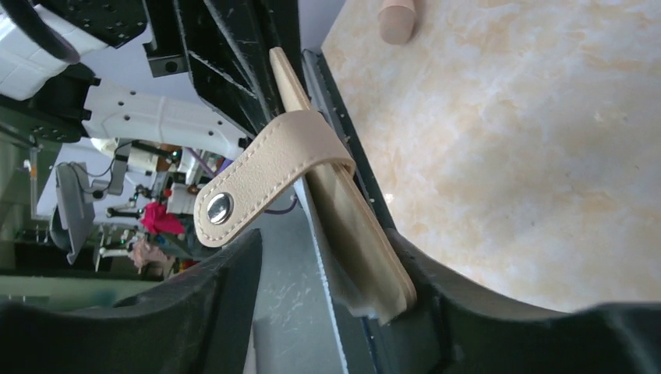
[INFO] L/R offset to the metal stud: 2.8 centimeters to the left
